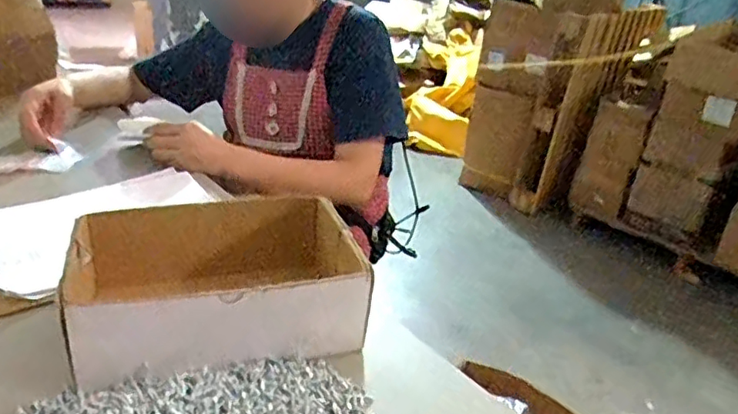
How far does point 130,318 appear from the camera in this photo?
476mm

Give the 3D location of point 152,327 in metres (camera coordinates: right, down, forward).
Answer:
(-0.178, 0.099, 0.487)

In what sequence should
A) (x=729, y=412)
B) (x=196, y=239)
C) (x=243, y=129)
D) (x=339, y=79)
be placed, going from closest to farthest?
1. (x=196, y=239)
2. (x=339, y=79)
3. (x=243, y=129)
4. (x=729, y=412)

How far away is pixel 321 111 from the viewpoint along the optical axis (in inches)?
43.52

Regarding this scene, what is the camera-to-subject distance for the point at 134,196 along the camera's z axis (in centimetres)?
80.8

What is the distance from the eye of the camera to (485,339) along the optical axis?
2.350 m

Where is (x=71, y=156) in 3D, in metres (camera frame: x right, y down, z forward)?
(-0.481, -0.082, 0.957)

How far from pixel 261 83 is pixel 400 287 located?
135.4 centimetres

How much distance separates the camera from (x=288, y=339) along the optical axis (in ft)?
1.767

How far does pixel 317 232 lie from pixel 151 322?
23.2 cm

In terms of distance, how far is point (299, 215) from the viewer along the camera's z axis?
0.661 meters

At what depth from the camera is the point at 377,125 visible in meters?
1.089

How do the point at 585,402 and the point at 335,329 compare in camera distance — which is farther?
the point at 585,402

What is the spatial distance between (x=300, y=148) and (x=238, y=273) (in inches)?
18.90

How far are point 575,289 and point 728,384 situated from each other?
29.39 inches

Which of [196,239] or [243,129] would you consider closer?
[196,239]

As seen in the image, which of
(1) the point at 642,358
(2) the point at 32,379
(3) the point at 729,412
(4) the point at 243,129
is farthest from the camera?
(1) the point at 642,358

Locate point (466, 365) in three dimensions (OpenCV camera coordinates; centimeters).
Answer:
(18.0, 29.3, 109.4)

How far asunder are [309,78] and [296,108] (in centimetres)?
6.4

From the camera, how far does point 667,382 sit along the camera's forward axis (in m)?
1.813

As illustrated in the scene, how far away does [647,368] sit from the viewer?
1.852 metres

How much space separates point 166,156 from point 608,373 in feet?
5.137

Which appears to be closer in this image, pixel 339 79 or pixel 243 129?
pixel 339 79
